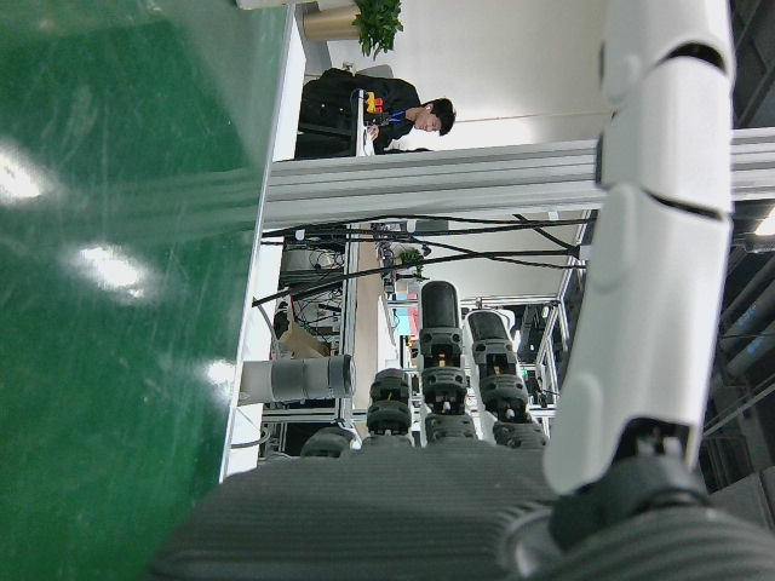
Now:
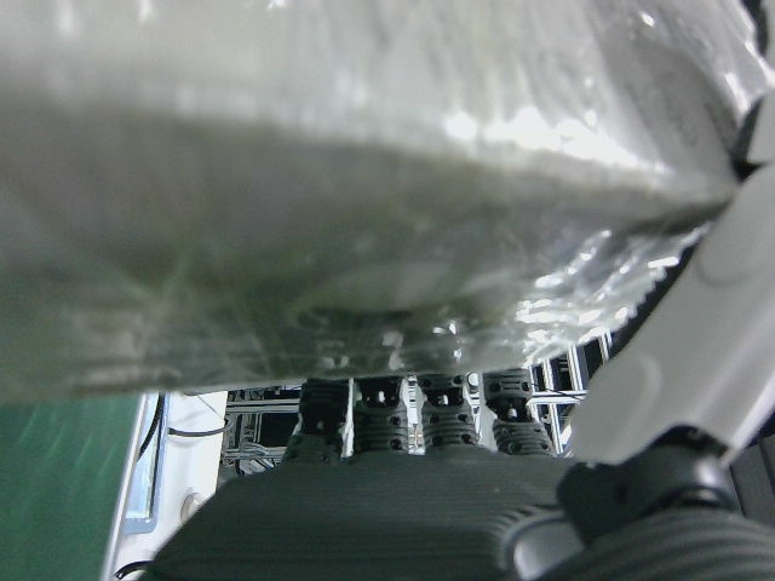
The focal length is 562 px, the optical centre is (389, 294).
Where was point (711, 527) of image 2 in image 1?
on the gripper
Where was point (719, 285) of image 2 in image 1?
moved
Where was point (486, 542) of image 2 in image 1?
on the gripper
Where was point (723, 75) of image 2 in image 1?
out of view
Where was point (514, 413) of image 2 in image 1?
on the gripper
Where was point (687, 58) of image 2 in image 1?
out of view
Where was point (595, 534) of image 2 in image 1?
on the gripper
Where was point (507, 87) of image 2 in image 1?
out of view
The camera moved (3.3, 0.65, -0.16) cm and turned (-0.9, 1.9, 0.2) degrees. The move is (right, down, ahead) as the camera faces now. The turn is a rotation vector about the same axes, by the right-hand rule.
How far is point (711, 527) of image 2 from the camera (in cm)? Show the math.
Same point in image 1: it moves with the camera, so can't triangulate
Estimated depth ≈ 5.9 cm
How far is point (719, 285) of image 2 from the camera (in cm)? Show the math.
Same point in image 1: it moved, so can't triangulate
Estimated depth ≈ 7.1 cm
